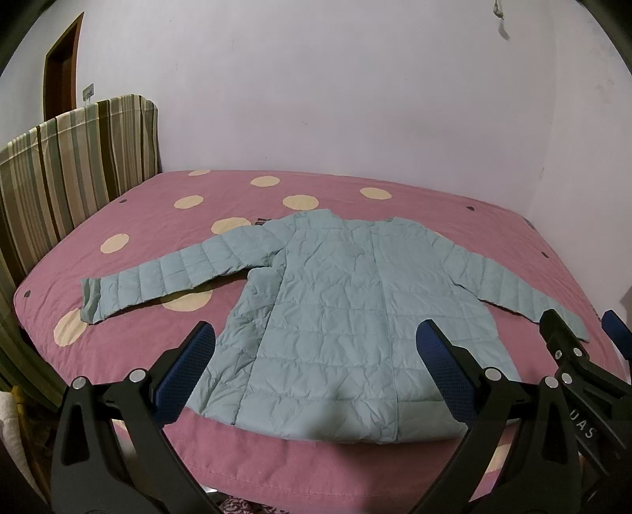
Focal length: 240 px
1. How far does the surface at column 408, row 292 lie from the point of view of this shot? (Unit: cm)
40.6cm from the camera.
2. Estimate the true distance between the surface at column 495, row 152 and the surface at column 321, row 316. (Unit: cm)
Approximately 98.7cm.
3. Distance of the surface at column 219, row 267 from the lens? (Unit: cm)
It's roughly 43.6cm from the lens.
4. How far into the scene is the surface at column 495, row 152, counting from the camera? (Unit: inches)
Maybe 29.6in.
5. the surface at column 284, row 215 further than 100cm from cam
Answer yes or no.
No
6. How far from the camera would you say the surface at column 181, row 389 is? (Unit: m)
Depth: 0.072m.
